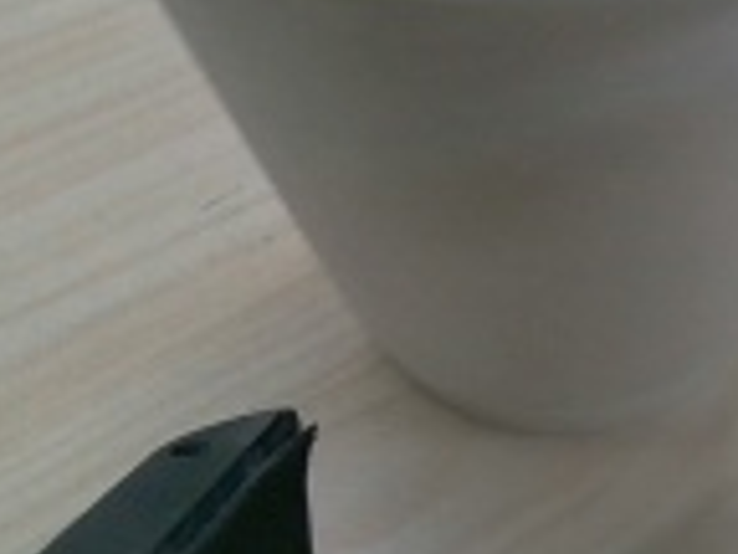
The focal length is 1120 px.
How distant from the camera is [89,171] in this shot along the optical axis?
190mm

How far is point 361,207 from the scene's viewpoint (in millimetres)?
107

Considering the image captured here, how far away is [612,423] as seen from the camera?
14.9cm

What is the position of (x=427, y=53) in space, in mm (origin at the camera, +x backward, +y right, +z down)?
(-78, 4, -15)

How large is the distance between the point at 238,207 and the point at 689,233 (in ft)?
0.30

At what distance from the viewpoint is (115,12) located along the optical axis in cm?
20.8

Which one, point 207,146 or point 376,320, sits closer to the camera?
point 376,320

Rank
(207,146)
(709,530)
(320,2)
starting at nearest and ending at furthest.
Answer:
(320,2), (709,530), (207,146)

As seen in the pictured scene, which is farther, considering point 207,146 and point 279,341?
point 207,146

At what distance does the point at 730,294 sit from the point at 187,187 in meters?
0.09

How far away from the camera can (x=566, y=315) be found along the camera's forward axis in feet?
0.38

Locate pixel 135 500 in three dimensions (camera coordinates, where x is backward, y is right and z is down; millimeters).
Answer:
(-85, -16, 16)

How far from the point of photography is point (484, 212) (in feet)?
0.32

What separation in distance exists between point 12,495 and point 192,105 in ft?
0.23

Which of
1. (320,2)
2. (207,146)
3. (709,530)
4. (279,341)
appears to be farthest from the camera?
(207,146)

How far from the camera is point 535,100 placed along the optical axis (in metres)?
0.08

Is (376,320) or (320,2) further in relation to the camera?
(376,320)

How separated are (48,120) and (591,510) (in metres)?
0.11

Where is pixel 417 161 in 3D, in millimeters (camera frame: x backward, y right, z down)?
(-93, 4, -9)

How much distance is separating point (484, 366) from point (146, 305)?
61 mm

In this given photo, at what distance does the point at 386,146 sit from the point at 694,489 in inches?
3.03

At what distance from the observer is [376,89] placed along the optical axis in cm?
8.6

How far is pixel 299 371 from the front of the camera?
164 millimetres
